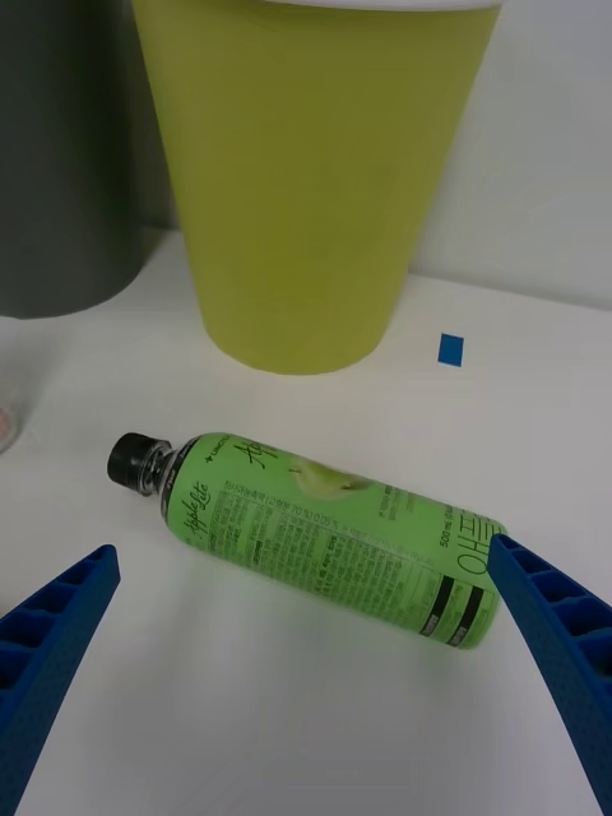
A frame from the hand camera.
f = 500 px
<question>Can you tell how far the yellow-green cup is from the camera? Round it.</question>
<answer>It's about 24 centimeters away.</answer>
